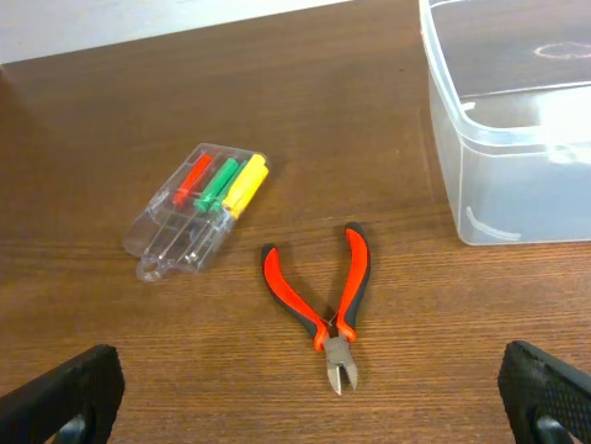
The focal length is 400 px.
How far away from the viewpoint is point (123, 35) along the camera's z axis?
60.7 centimetres

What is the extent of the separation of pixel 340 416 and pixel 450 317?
81 millimetres

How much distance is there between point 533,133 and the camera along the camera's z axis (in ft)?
0.551

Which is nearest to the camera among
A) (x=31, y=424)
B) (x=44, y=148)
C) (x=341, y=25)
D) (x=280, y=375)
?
(x=31, y=424)

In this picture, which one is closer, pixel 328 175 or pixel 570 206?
pixel 570 206

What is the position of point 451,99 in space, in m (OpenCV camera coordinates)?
(0.072, -0.056, 0.180)

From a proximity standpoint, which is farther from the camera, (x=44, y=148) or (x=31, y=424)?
(x=44, y=148)

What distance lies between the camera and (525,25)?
28.8cm

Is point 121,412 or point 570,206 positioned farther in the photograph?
point 121,412

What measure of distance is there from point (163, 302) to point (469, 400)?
0.196 metres

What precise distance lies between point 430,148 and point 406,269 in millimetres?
117

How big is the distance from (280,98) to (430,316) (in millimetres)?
275

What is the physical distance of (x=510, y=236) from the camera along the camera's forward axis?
219 millimetres

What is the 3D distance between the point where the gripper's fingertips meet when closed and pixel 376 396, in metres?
0.128

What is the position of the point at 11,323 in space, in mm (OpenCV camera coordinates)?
(-202, 72, 292)

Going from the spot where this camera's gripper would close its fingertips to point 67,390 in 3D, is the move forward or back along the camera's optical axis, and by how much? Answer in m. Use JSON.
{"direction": "back", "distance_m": 0.018}

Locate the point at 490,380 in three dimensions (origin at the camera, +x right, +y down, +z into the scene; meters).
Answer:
(0.098, 0.080, 0.196)

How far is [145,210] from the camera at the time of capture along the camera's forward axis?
0.324m

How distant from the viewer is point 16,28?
24.48 inches

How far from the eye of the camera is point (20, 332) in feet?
0.933

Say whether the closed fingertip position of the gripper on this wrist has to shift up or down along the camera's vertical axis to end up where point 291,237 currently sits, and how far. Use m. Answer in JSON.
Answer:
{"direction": "up", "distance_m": 0.023}

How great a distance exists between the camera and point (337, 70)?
0.421 m

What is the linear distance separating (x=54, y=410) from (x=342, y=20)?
0.523 m

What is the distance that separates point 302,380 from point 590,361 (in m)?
0.146

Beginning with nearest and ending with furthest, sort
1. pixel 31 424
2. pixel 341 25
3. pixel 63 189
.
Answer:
pixel 31 424, pixel 63 189, pixel 341 25

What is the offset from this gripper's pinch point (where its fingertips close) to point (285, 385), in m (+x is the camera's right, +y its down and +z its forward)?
(-0.009, 0.055, 0.123)

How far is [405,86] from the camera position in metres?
0.376
